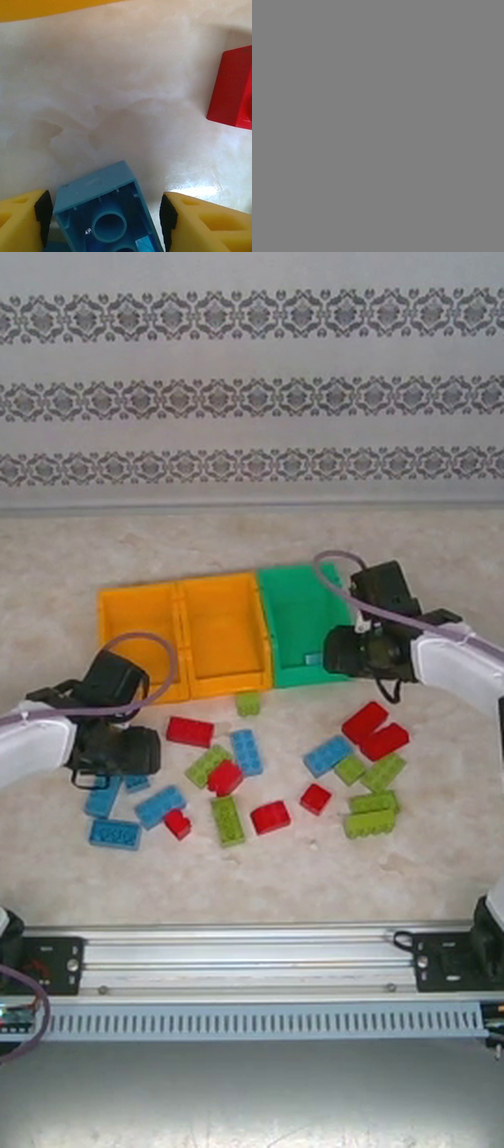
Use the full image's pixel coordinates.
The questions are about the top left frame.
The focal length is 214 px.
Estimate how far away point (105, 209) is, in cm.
7.9
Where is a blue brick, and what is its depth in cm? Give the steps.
Position in the image: (97, 195)
Opposite edges: (65, 237), (146, 204)
Size in the image = √((146 - 65)² + (237 - 204)²) = 87 px
Physical size ≈ 3.1 cm
Depth = focal length · physical size / size in the image = 214 · 3.1 / 87 = 7.6 cm
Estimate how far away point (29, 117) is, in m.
0.091
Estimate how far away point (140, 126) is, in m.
0.097
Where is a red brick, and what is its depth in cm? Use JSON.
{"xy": [251, 89], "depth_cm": 8.0}
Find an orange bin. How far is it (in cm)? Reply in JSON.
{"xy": [53, 2], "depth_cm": 8.2}
